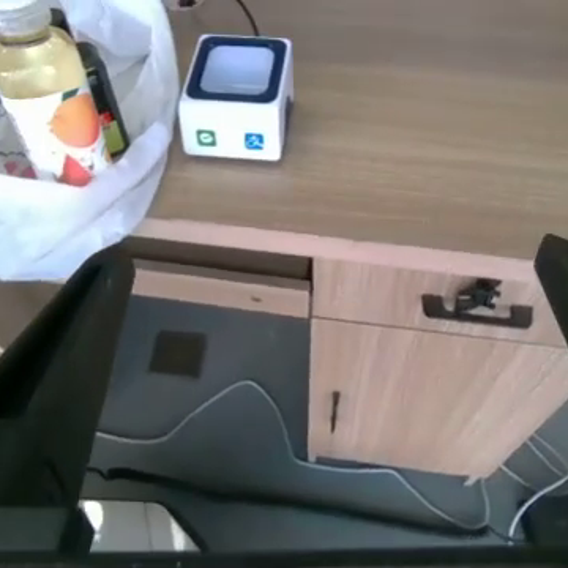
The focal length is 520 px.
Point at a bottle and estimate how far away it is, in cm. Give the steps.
Position in the image: (32, 56)
Endpoints: (3, 105), (83, 72)
Size in pixels = √((83 - 3)² + (105 - 72)²) = 87 px
Real size ≈ 6.0 cm
Depth = focal length × real size / size in pixels = 520 × 6.0 / 87 = 35.9 cm
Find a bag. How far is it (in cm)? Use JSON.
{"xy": [35, 223], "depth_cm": 39.8}
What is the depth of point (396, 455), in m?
0.898
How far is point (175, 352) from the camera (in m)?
1.165
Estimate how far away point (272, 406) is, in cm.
109.1
